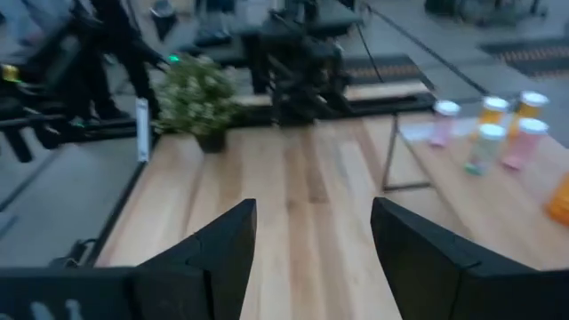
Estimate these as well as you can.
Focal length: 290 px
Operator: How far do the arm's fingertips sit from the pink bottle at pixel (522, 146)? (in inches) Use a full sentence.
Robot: The pink bottle at pixel (522, 146) is located 14.6 in from the end effector's fingertips.
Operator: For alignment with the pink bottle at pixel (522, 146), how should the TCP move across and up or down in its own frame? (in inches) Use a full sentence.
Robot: To center the pink bottle at pixel (522, 146) on the tool axis, the gripper moves 11.0 in to the right and 2.0 in down.
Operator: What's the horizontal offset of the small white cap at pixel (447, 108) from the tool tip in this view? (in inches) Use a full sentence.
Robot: The side-to-side move that centers the gripper on the small white cap at pixel (447, 108) is 7.9 in to the right.
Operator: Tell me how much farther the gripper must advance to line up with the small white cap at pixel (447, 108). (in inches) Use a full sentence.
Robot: The along-axis distance from the fingertips to the small white cap at pixel (447, 108) works out to 11.1 in.
